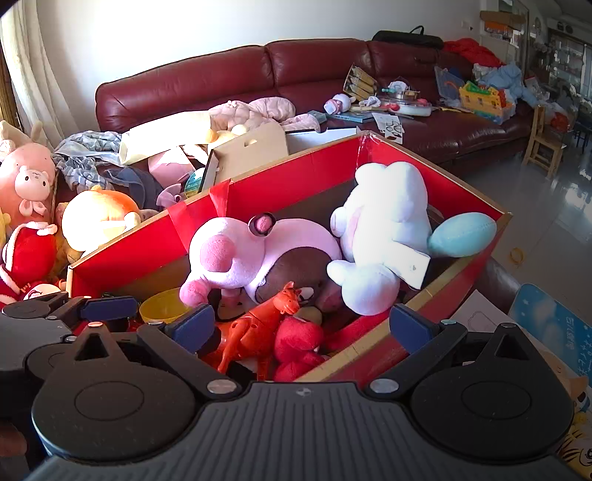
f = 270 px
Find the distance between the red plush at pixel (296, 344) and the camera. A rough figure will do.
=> ~27 centimetres
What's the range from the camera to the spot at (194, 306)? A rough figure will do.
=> ~31 centimetres
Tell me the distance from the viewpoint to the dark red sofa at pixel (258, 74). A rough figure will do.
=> ~126 centimetres
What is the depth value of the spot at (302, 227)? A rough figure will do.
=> ~35 centimetres
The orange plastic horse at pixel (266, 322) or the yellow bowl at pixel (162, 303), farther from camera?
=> The yellow bowl
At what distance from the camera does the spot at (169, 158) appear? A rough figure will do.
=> ~82 centimetres
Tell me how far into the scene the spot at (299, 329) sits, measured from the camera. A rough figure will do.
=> ~28 centimetres
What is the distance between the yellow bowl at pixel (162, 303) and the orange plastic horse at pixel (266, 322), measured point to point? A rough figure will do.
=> ~18 centimetres
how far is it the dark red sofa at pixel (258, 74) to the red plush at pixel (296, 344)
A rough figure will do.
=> ~141 centimetres
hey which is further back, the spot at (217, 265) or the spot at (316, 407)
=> The spot at (217, 265)
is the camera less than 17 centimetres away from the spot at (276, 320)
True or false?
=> False
